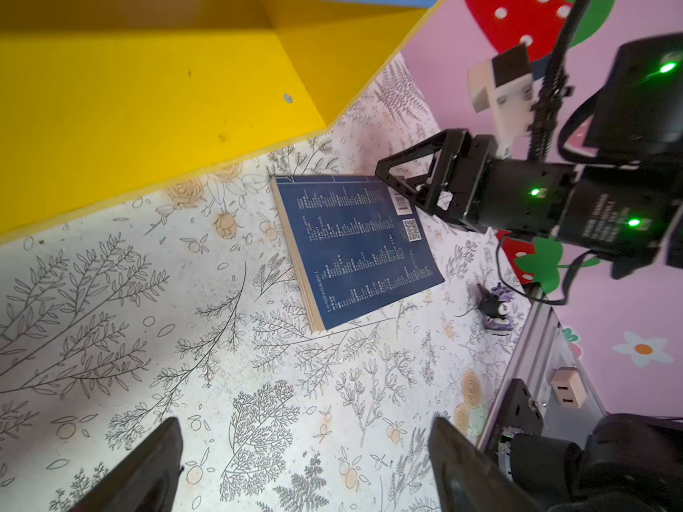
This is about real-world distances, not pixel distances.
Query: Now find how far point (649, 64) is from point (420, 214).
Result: 0.210 m
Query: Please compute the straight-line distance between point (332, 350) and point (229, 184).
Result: 0.155 m
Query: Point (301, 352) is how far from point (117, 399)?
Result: 0.122 m
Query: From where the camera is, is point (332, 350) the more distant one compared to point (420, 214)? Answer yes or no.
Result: no
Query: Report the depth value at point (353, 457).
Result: 0.227 m
